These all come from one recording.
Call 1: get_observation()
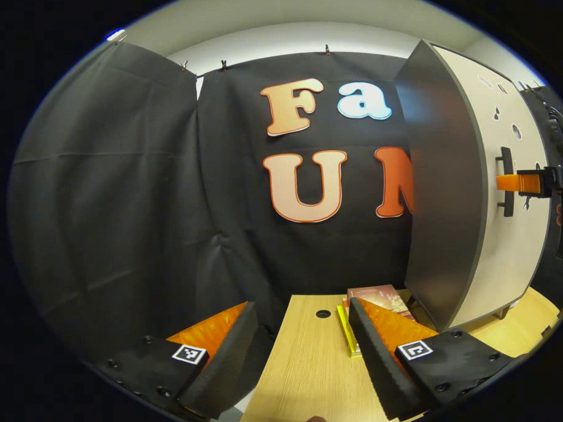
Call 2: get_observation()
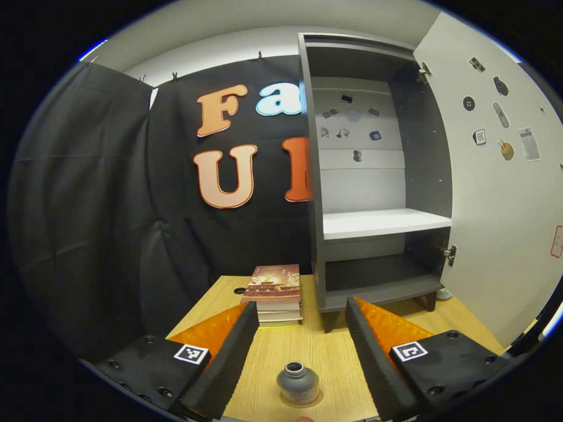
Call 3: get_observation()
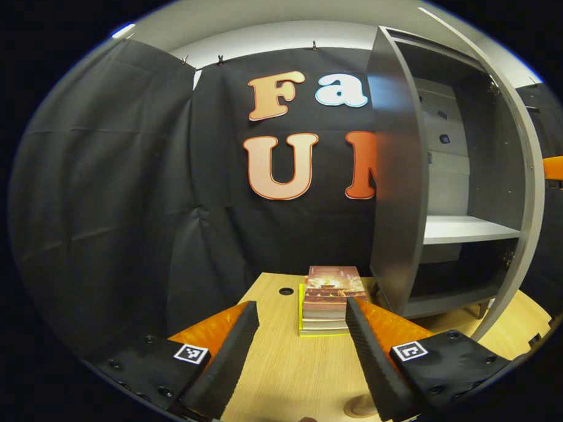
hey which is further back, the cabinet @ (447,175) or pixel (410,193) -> the cabinet @ (447,175)
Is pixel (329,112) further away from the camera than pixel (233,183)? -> no
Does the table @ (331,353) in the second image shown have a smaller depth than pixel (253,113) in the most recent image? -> yes
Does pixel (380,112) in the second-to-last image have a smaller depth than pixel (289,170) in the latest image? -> yes
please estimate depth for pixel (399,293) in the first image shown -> 681mm
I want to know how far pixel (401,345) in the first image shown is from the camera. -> 60mm
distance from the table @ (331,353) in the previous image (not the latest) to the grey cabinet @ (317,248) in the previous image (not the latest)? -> 324mm
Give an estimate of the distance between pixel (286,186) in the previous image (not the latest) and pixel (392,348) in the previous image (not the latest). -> 829mm
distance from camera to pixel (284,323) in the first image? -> 629mm
